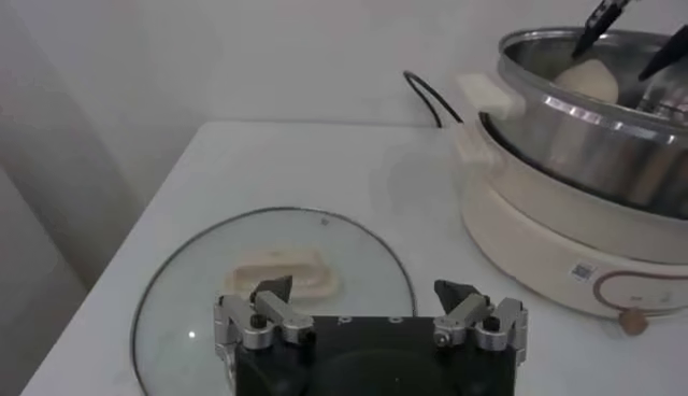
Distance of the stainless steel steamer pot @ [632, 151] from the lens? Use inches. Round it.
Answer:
Depth: 11 inches.
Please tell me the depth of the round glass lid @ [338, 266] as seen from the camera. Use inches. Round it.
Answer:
That's 16 inches.
